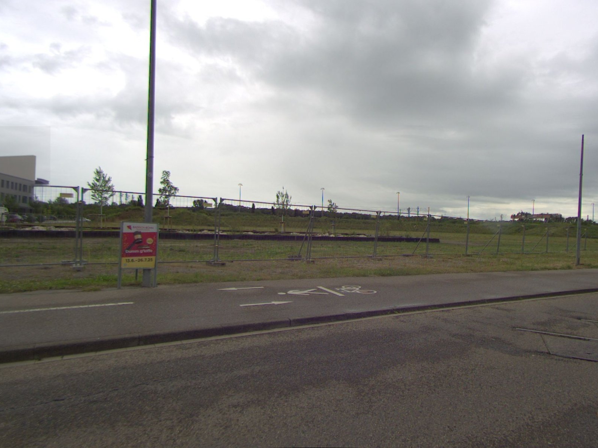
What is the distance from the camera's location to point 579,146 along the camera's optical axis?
49.7 ft

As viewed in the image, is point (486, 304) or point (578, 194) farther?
point (578, 194)

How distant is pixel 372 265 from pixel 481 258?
708 centimetres

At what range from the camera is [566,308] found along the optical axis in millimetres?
6927

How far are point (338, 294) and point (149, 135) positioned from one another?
15.8 feet

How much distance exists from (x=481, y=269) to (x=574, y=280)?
2.74 metres

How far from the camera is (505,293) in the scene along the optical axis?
786 cm

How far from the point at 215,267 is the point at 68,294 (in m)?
4.29

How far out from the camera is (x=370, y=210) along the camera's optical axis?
587 inches

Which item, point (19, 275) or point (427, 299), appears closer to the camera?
point (427, 299)

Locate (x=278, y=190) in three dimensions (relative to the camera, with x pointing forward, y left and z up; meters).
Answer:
(44.40, 2.43, 3.81)

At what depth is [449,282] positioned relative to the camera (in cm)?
925

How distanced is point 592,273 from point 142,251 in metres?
13.8

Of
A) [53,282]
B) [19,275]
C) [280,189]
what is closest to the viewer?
[53,282]

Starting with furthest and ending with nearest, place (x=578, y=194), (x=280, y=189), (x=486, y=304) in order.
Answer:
(x=280, y=189)
(x=578, y=194)
(x=486, y=304)

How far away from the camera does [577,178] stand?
49.8 feet

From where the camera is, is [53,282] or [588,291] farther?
[588,291]

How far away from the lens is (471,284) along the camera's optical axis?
8988mm

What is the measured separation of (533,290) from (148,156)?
9.01 meters

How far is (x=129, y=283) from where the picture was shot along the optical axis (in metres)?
7.70

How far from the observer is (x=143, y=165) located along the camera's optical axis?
24.2 ft

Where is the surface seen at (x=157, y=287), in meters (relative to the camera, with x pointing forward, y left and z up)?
(7.49, 2.83, -1.22)

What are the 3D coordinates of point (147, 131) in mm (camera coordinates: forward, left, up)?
(7449, 2993, 1764)
